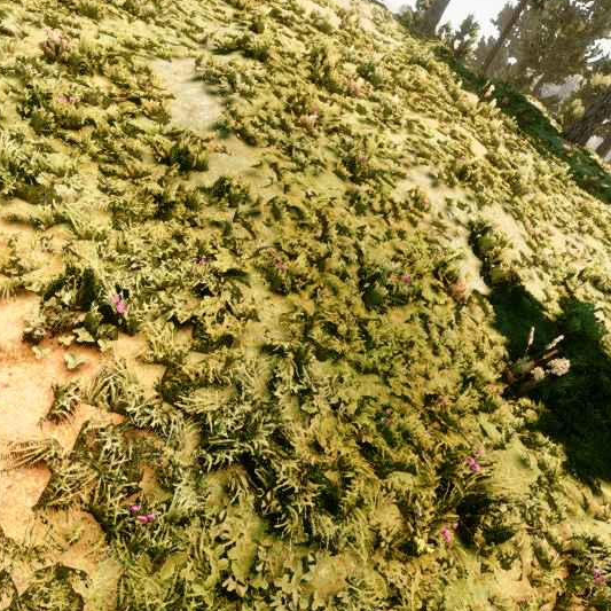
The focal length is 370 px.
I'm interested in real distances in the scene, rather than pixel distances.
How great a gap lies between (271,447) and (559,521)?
2792mm

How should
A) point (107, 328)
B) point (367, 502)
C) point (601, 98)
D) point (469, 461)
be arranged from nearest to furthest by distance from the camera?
point (367, 502) < point (107, 328) < point (469, 461) < point (601, 98)

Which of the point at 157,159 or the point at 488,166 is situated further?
the point at 488,166

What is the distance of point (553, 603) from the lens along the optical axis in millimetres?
2747

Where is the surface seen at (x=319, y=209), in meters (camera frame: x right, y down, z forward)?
(0.17, -1.18, 4.61)

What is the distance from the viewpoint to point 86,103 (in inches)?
172

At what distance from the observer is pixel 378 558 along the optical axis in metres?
2.36

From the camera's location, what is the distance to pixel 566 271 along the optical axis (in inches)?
312

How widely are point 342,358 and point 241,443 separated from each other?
1.22 meters

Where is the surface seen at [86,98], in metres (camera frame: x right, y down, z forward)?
(-2.64, -2.49, 4.50)

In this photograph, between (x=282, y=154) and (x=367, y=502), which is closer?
(x=367, y=502)

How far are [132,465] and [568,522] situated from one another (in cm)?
372

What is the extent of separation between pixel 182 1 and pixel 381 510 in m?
9.01

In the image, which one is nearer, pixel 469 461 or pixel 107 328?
pixel 107 328

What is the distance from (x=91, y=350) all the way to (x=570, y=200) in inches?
520

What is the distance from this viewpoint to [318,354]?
10.3 ft

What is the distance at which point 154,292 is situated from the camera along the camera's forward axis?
3134 mm

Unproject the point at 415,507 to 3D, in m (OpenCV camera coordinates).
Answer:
(0.84, 1.55, 2.75)

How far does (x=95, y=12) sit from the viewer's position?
18.5 feet

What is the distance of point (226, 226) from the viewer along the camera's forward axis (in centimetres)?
385

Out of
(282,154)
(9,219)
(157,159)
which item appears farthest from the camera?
(282,154)

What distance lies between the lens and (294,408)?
2837 mm

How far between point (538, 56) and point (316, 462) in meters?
63.4
